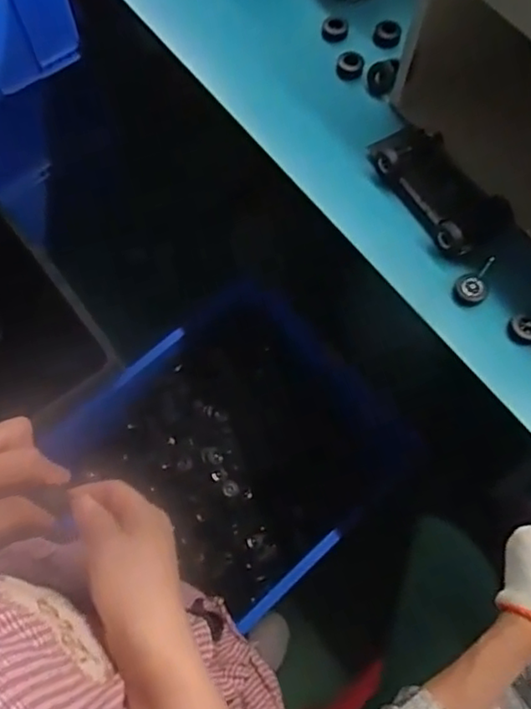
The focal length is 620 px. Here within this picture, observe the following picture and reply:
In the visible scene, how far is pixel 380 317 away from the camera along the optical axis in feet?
4.153

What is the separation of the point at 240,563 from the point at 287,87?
880 millimetres

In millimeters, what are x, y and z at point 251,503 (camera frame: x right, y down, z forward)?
(-30, 291, 1229)

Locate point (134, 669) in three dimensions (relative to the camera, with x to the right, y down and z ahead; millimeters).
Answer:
(-73, 173, 345)

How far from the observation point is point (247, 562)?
1.241 metres

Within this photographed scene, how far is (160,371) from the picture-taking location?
3.992ft

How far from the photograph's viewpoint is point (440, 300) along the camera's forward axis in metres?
0.747

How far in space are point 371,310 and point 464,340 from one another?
0.540 m

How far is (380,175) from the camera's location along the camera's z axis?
2.606 feet

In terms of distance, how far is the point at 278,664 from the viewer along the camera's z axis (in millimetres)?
1226

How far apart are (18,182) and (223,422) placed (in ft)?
2.224

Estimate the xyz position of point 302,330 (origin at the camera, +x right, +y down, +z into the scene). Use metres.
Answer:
(0.076, -0.053, 1.313)

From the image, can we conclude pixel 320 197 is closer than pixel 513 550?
No

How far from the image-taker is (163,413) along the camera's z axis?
1209 mm

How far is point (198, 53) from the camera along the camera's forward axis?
876mm

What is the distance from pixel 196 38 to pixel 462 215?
0.471m

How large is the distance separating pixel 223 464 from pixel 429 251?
2.073 feet

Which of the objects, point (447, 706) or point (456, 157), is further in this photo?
point (456, 157)

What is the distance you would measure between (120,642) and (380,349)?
965 millimetres

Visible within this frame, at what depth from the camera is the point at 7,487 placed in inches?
15.36
